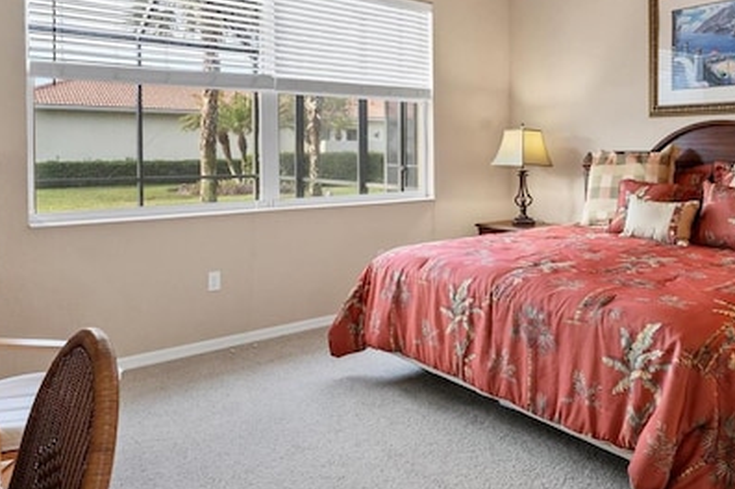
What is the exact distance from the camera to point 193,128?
4028 millimetres

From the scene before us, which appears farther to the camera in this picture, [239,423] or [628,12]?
[628,12]

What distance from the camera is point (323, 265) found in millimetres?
4467

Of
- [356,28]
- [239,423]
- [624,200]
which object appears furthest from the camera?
[356,28]

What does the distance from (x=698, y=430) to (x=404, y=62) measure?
3.60m

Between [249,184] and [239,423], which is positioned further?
[249,184]

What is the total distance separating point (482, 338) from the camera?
2.63 meters

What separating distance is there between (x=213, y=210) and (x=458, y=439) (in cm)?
220

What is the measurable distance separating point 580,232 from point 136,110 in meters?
2.79

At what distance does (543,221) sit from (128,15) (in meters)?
3.40

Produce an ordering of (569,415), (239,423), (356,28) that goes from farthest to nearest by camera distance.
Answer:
(356,28) > (239,423) > (569,415)

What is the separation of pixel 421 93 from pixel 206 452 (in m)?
3.10

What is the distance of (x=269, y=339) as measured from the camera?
4.23 metres

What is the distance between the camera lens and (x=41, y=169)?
3.60 m

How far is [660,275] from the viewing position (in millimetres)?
2470

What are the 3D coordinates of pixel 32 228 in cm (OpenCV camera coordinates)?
(-172, -10, 348)

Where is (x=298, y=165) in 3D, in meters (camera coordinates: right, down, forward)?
(-0.47, -0.56, 4.41)

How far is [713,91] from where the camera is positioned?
3.74m

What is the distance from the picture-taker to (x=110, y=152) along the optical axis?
12.4 feet

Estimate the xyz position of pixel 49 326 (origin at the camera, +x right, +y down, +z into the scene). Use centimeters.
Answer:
(-165, 42, 355)

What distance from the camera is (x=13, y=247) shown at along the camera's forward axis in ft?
11.3

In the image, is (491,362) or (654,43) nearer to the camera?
(491,362)

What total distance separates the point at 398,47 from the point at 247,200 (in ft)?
5.45
